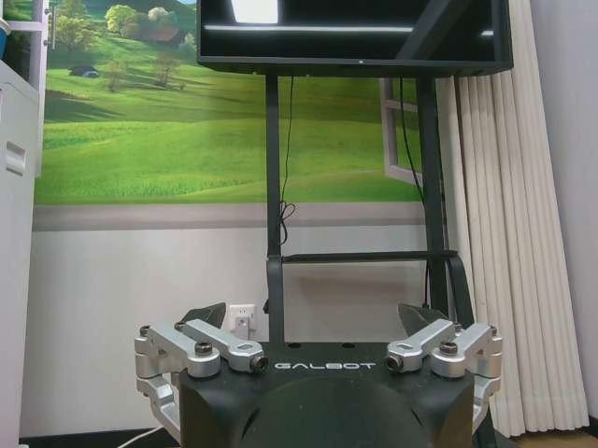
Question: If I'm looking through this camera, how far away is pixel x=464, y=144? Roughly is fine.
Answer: 4 ft

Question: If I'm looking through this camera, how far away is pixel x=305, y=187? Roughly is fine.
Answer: 4 ft

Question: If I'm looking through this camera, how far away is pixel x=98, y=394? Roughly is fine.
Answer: 4 ft

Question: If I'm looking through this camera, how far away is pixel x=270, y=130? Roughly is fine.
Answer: 4 ft

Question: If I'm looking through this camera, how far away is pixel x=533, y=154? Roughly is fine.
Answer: 4 ft

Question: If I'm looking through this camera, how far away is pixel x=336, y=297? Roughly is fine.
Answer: 4 ft

